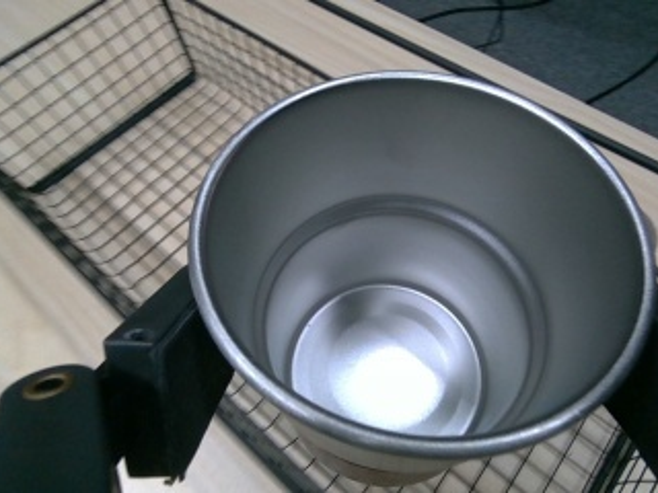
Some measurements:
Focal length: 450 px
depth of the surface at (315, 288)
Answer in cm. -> 12.6
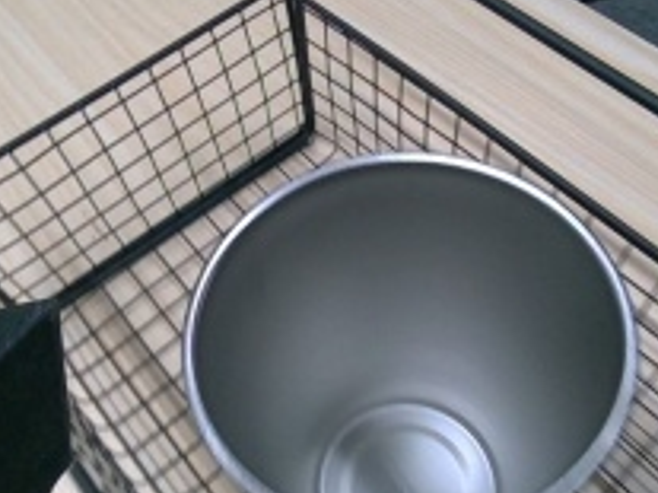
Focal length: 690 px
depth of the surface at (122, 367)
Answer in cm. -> 25.8
